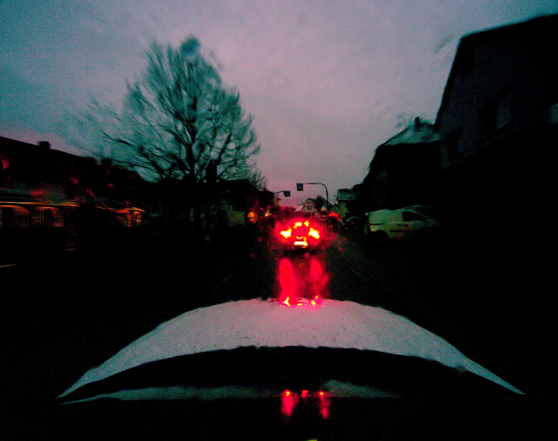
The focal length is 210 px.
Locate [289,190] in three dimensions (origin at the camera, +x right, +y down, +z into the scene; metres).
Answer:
(1.01, -4.78, 34.52)

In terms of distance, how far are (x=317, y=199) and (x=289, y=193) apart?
26.9ft

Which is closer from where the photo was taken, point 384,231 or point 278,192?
point 384,231

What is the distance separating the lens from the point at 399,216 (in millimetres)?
10968

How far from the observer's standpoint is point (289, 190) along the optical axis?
34.7 m

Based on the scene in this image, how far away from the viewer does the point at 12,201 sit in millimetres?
6700

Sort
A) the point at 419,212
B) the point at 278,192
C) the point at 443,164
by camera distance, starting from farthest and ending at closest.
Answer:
the point at 278,192 → the point at 443,164 → the point at 419,212

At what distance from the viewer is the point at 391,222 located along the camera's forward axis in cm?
1102

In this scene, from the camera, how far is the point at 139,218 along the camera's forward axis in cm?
1145

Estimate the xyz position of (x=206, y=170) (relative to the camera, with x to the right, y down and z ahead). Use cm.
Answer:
(-413, -263, 1127)

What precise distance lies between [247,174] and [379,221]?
952 cm

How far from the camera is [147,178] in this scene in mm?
10954

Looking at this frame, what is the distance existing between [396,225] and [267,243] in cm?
2746

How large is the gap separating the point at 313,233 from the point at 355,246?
2.58 m

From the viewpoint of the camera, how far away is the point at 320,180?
88.5ft

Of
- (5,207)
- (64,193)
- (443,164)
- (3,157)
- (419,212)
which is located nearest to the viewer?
(5,207)

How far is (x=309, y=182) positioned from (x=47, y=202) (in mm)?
23598

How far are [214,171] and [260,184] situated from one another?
14.8 meters

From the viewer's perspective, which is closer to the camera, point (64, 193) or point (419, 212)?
point (419, 212)

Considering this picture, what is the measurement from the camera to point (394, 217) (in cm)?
1104

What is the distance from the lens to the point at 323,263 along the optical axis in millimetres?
7256

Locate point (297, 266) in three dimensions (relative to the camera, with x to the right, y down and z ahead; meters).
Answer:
(0.66, 2.09, 9.39)

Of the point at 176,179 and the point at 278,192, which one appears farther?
the point at 278,192
